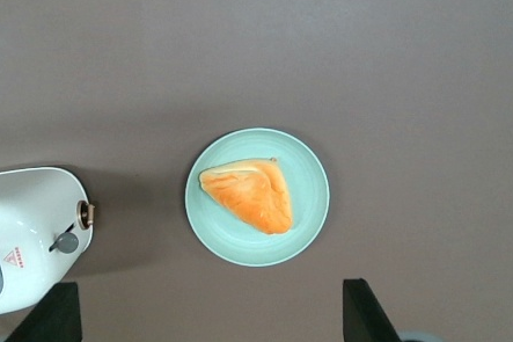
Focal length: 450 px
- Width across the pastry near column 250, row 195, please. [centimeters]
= 9.8
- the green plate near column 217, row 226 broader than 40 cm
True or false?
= false
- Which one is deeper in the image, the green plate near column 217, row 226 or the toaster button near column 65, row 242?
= green plate
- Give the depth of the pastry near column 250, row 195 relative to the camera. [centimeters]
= 59.2
